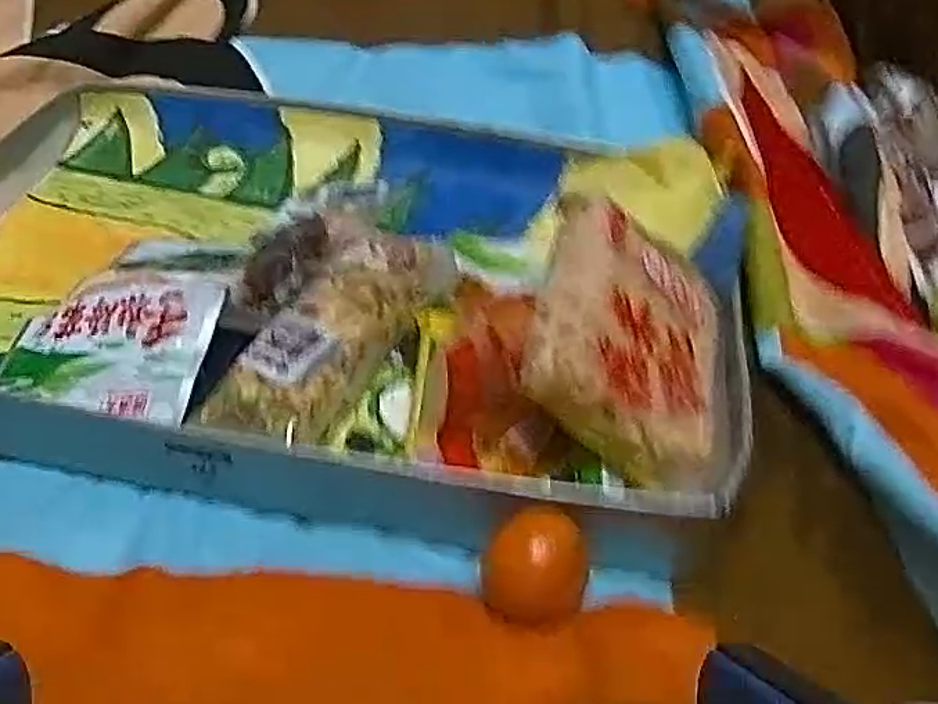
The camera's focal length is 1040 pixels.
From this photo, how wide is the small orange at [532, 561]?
31 mm.
